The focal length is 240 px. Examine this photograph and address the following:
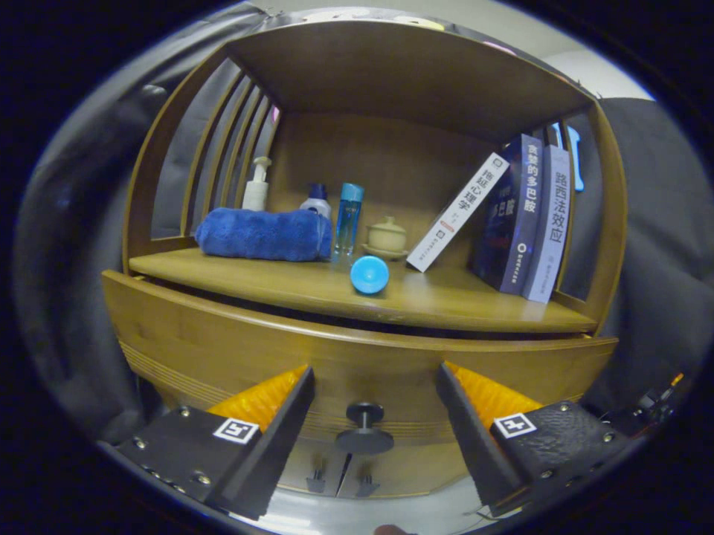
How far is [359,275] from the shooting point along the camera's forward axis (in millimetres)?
203

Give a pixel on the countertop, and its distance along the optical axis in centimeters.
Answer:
(310,286), 20.7 centimeters

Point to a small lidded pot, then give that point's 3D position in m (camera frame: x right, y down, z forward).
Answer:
(387,236), at (0.049, -0.058, 0.393)

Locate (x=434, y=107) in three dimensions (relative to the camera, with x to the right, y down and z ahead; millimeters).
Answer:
(143, -367, 362)

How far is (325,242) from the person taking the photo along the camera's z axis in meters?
0.310

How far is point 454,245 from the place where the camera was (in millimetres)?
481

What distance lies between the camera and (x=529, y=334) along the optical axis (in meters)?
0.175

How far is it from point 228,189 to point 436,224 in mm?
349

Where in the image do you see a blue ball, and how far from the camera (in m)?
(370, 274), 0.203 m

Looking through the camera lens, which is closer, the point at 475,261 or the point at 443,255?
the point at 475,261

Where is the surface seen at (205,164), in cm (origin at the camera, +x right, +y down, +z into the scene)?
(-22.9, -17.7, 28.0)

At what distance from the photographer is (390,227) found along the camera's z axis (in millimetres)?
396

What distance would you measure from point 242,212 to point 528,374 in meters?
0.355

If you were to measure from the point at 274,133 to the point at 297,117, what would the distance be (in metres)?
0.071

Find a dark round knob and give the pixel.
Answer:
[364,429]

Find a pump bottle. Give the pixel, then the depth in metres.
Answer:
[256,186], 0.397 metres

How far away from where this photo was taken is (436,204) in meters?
0.481

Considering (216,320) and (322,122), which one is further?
(322,122)

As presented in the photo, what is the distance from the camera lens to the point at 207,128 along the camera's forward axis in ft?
0.782

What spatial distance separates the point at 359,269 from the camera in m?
0.203

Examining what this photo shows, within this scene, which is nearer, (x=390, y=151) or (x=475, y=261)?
(x=475, y=261)

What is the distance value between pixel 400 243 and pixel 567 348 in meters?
0.309

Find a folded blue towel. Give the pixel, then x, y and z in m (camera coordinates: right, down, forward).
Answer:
(263, 235), at (-0.110, -0.044, 0.269)
